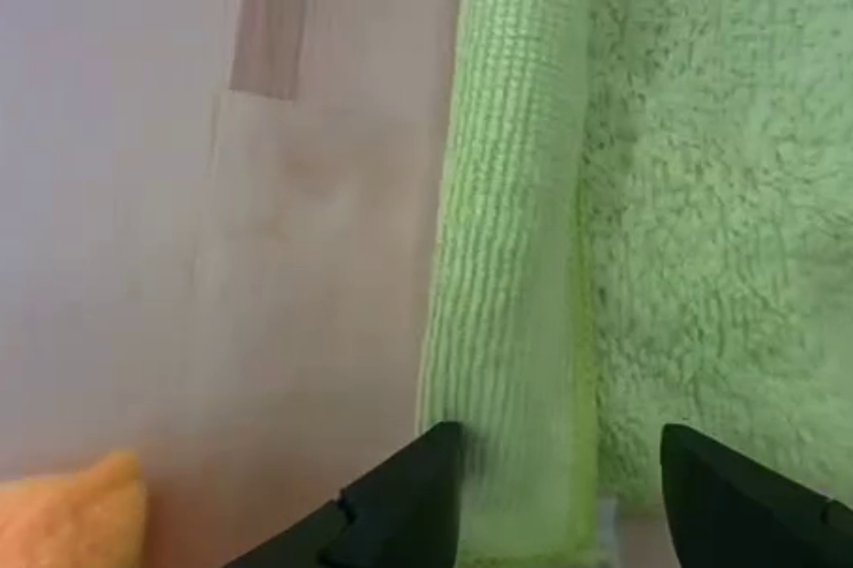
Q: Which lateral direction in the image, right or left, should the lime green towel at (825, 195) be shifted to align with the gripper?
A: Left.
Q: Would the gripper be described as being to the right of the orange towel at (45, 523)?
A: Yes.
Q: With respect to the camera, is the orange towel at (45, 523) moved farther or closer when it's brought to the lime green towel at (825, 195)?
A: Farther.
Q: In the frame, which way do you look from the lime green towel at (825, 195) to find the orange towel at (45, 523): down or up?
A: Down.
